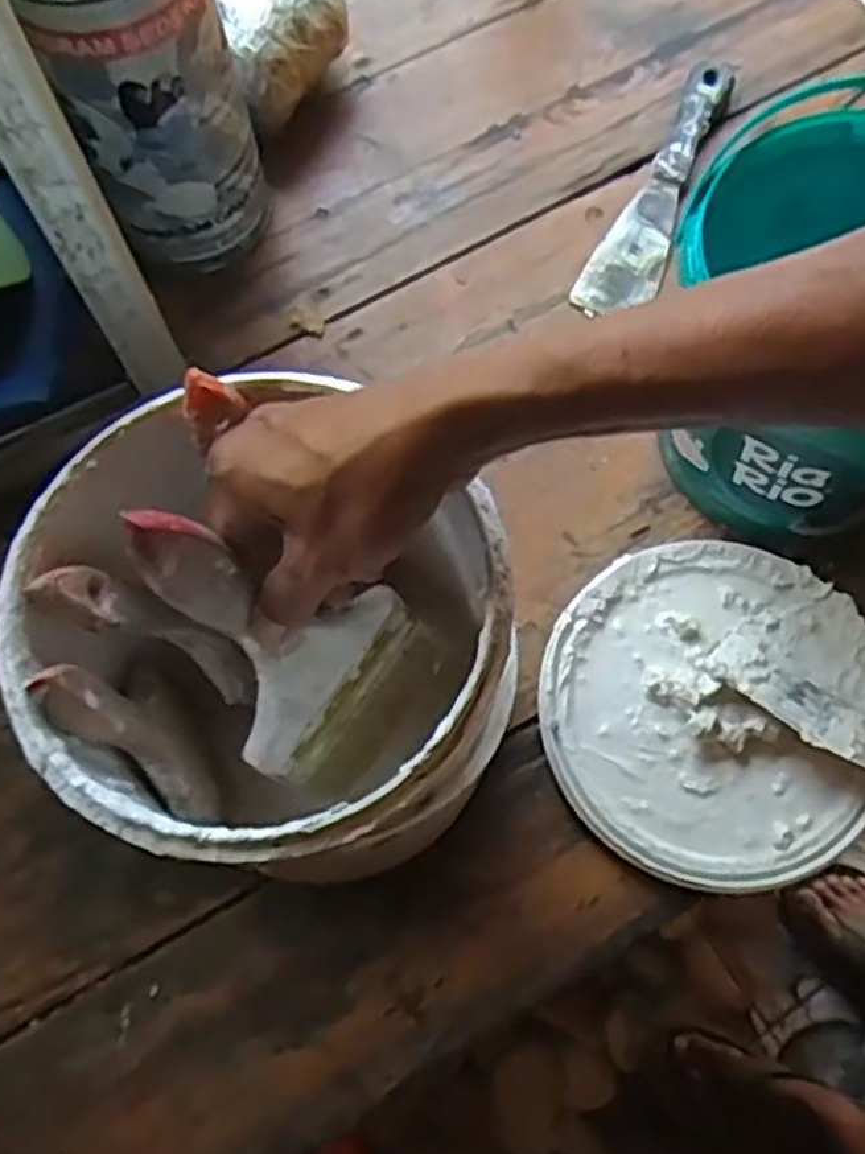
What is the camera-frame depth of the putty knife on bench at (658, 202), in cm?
63.5
